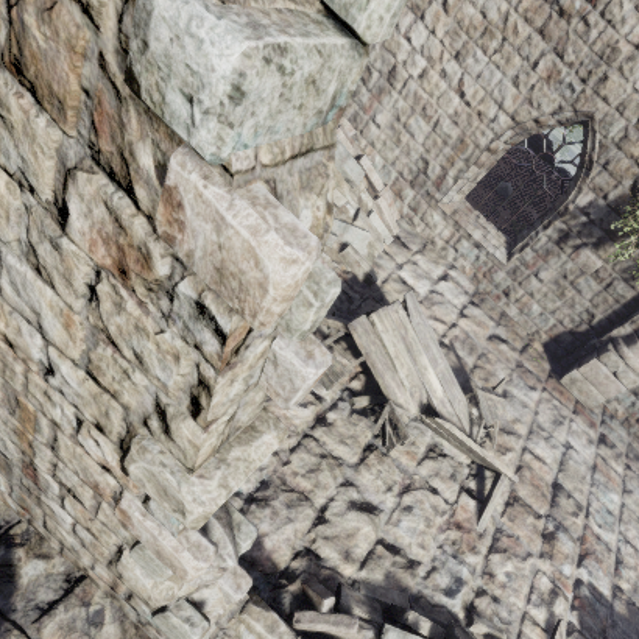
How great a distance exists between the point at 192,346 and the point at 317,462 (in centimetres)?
511

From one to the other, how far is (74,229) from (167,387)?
778 mm

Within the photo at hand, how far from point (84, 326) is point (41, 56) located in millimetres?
1152

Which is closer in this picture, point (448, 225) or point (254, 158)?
point (254, 158)

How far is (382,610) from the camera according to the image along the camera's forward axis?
19.5 ft

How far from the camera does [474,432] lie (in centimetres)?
859

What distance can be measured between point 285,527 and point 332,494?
842 millimetres

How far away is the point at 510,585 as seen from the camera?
7031 mm

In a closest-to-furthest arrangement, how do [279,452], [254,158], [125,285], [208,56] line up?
[208,56]
[254,158]
[125,285]
[279,452]

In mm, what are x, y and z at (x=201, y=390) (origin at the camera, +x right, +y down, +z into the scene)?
(-516, 324, 2264)

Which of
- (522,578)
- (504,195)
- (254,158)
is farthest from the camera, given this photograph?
(504,195)

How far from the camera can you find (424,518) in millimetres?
7089

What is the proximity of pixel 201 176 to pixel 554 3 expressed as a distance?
31.9 feet

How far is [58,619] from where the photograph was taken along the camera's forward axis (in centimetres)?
464

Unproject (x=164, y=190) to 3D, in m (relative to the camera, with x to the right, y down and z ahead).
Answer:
(-0.50, -0.42, 1.73)

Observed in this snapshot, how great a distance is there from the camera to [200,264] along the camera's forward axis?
1.79 m

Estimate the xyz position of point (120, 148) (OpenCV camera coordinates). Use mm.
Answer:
(-676, -581, 1833)

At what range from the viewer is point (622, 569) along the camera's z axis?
8.36m

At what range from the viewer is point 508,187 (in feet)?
56.7

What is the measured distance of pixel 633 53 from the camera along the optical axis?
8.31 m

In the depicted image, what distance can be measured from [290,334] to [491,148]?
30.8ft

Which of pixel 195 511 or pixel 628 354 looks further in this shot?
pixel 628 354

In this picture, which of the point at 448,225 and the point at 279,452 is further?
the point at 448,225
